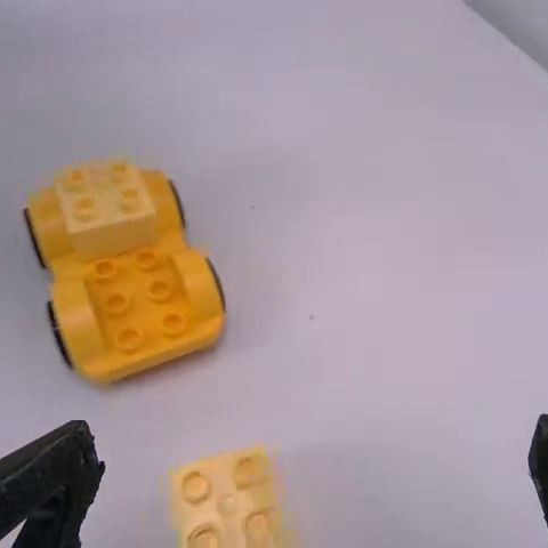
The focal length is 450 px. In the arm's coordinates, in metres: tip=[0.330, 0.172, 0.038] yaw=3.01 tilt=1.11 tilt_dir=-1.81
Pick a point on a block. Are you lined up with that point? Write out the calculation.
Block: pixel (224, 496)
Spot straight below the gripper: (279, 497)
Offset right in the image: about -0.017 m
Offset up in the image: about 0.000 m
Image right, in the arm's axes = (cos(yaw), sin(yaw)) = (cos(3.01), sin(3.01)) = (-0.991, 0.131)
Image up, in the arm's axes = (-sin(yaw), cos(yaw)) = (-0.131, -0.991)
Move = offset right * image right + offset up * image up = -0.017 * (-0.991, 0.131) + 0.000 * (-0.131, -0.991) = (0.017, -0.002) m
New position = tip + move = (0.330, 0.172) + (0.017, -0.002) = (0.347, 0.170) m
Length of the move = sqrt(0.017^2 + (-0.002)^2) = 0.017 m
Lined up (within 0.02 m)? 0.017 < 0.02, so yes
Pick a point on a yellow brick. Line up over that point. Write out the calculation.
Yellow brick: pixel (110, 211)
Spot straight below the gripper: (279, 497)
Offset right in the image: about -0.071 m
Offset up in the image: about 0.094 m
Image right, in the arm's axes = (cos(yaw), sin(yaw)) = (cos(3.01), sin(3.01)) = (-0.991, 0.131)
Image up, in the arm's axes = (-sin(yaw), cos(yaw)) = (-0.131, -0.991)
Move = offset right * image right + offset up * image up = -0.071 * (-0.991, 0.131) + 0.094 * (-0.131, -0.991) = (0.058, -0.102) m
New position = tip + move = (0.330, 0.172) + (0.058, -0.102) = (0.388, 0.070) m
Length of the move = sqrt(0.058^2 + (-0.102)^2) = 0.117 m
Already lined up (within 0.02 m)? 0.117 >= 0.02, so no
